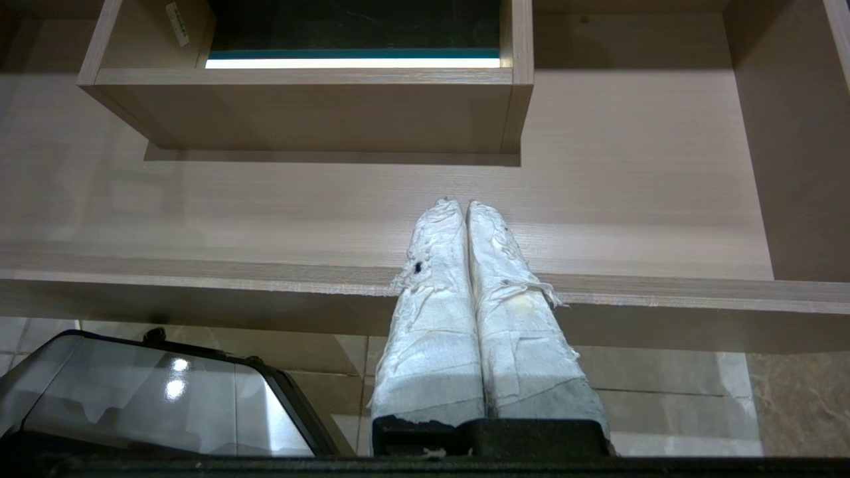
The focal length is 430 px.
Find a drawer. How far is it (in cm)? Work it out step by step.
Location: (390, 110)
Edges: (80, 76), (532, 76)
Size in the image = 532 - 80 = 452 px
True size ≈ 41.2 cm
Distance = focal length * true size / size in the image = 430 * 41.2 / 452 = 39.2 cm
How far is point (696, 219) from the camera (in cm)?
44.0
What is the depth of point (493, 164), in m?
0.475
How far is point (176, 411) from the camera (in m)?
0.426
